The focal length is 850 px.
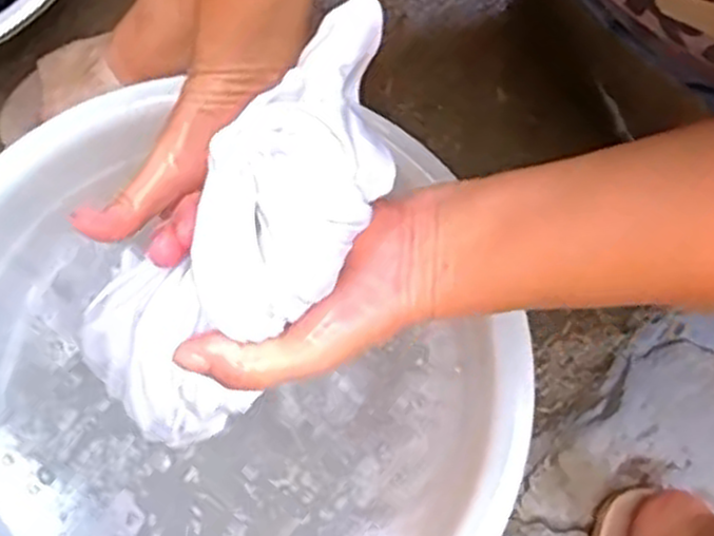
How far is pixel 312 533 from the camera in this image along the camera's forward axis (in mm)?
570

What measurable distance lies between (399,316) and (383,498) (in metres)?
0.247

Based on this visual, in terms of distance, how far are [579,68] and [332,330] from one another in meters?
0.484

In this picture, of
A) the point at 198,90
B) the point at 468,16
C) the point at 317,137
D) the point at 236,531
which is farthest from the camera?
the point at 468,16

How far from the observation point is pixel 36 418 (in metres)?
0.588

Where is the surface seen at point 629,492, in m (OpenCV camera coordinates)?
(0.215, 0.177, 0.662)

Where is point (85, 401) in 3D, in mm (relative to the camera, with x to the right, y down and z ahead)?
(-186, 92, 594)

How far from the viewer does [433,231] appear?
14.53 inches

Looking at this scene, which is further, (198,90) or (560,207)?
(198,90)

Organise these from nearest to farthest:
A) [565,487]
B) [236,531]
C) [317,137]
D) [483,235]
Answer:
[317,137]
[483,235]
[236,531]
[565,487]

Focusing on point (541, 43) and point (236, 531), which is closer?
point (236, 531)

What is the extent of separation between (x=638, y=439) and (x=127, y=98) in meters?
0.472

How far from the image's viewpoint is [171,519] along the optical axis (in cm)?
58.1

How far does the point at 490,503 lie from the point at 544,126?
1.179 ft

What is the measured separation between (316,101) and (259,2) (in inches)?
5.40

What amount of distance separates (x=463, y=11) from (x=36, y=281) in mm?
426

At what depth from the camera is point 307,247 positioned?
1.074 ft

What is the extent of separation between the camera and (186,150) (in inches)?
17.83

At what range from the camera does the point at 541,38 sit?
760 millimetres

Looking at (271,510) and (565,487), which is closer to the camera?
(271,510)

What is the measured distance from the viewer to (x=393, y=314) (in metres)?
0.371

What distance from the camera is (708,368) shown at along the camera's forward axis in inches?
27.58

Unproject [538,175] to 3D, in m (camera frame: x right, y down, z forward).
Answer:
(0.077, -0.039, 0.358)
